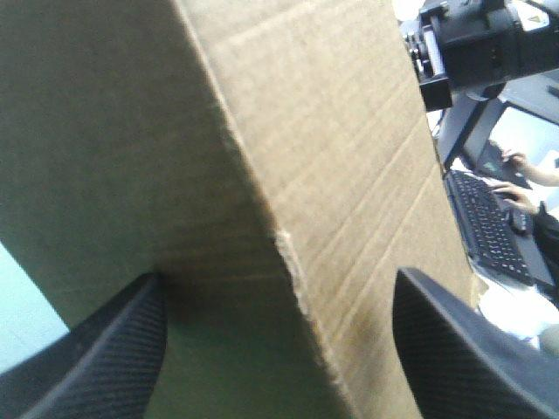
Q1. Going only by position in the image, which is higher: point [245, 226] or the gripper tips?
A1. Point [245, 226] is higher in the image.

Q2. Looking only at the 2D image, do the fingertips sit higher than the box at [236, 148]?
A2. No.

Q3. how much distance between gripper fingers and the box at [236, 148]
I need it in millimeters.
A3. Around 52 millimeters to the box at [236, 148].

